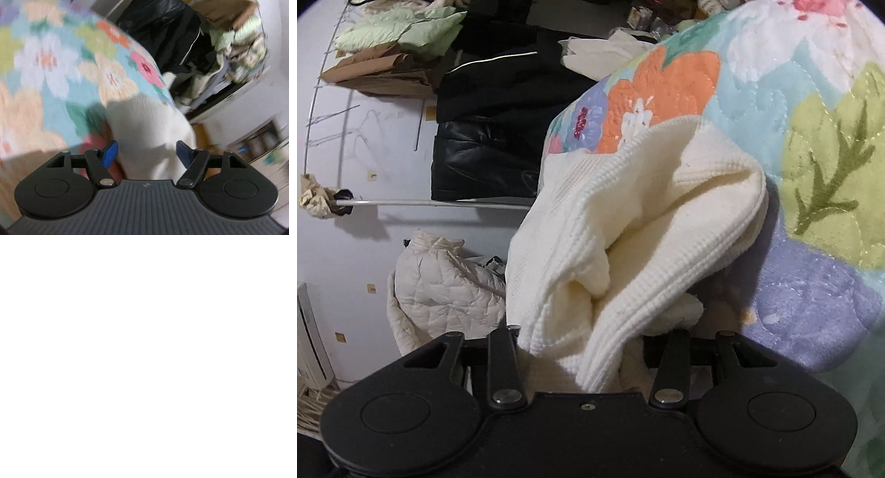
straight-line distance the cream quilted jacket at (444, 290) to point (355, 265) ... 78.9 cm
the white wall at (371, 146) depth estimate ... 96.1 cm
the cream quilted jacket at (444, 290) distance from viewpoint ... 86.6 cm
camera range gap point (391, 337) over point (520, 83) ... 42.0 cm
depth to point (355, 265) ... 108.2 cm
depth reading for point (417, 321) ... 90.9 cm
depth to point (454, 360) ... 7.0 cm
